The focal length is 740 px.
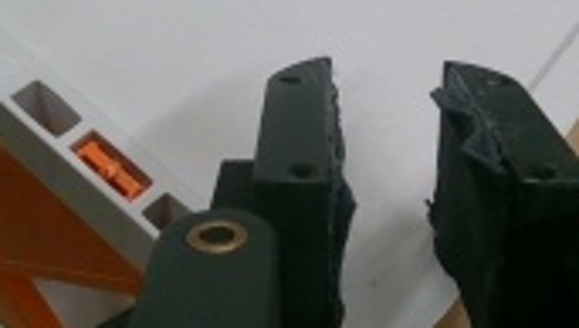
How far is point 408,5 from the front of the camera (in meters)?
0.13

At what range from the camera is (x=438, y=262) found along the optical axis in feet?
0.31

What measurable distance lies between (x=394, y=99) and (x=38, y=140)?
0.05 meters

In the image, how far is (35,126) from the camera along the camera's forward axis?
0.09 metres

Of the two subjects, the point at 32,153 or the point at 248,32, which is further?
the point at 248,32

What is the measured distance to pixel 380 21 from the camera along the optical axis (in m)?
0.13

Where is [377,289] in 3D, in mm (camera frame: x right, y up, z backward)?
(11, -15, -91)

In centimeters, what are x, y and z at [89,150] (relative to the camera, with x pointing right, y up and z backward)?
(-2.5, 0.2, -9.2)

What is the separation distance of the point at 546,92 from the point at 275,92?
0.159 ft

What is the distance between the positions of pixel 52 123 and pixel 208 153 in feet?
0.07

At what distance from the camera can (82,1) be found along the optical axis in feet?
0.37

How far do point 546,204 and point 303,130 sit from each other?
0.03m

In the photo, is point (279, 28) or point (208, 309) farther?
point (279, 28)

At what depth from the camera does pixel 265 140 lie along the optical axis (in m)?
0.08

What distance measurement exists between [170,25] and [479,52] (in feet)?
0.17

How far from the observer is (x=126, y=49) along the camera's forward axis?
4.29 inches

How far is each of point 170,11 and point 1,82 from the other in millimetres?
32

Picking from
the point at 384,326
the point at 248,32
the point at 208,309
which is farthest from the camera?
the point at 248,32

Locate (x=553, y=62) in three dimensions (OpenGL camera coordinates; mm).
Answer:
(45, 17, -123)

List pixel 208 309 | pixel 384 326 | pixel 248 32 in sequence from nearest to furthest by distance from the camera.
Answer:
1. pixel 208 309
2. pixel 384 326
3. pixel 248 32

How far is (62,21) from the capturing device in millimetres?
110

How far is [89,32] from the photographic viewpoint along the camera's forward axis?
110 millimetres
